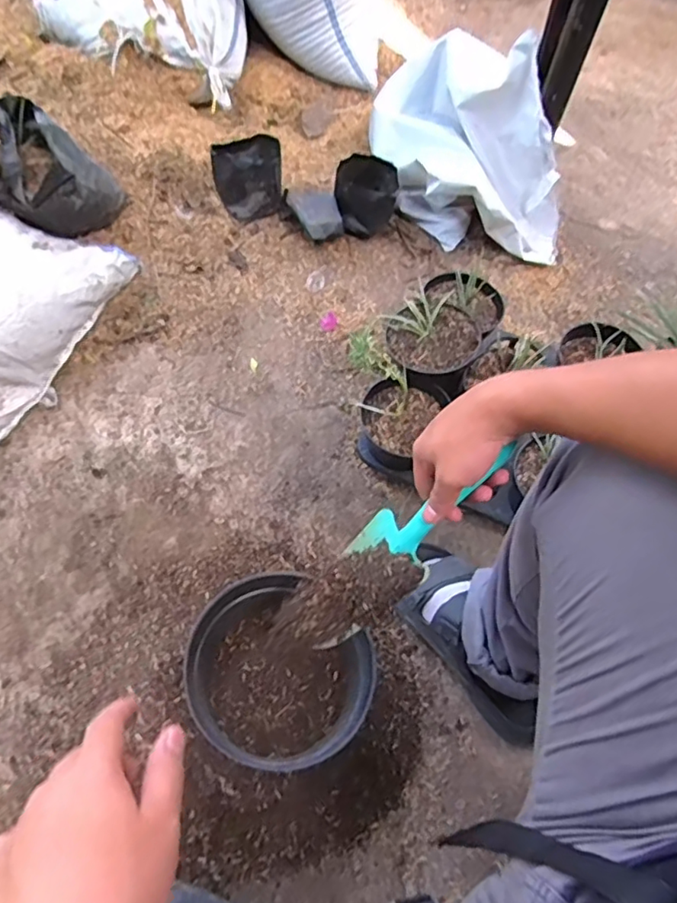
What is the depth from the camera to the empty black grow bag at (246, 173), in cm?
102.7
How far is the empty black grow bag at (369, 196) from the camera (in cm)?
103.4
